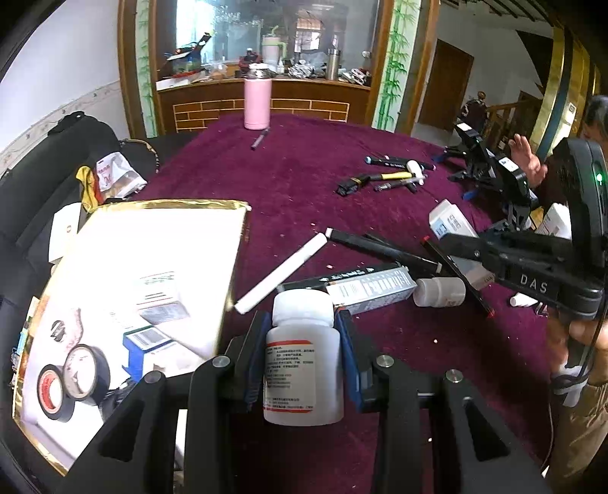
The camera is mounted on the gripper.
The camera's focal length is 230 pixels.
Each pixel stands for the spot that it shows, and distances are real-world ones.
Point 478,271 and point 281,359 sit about 17.3 cm from each other.
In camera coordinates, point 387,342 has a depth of 20.5 cm.
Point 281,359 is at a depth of 8.8 cm.
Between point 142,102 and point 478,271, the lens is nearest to point 478,271.
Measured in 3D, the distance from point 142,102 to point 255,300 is 168.1 cm.
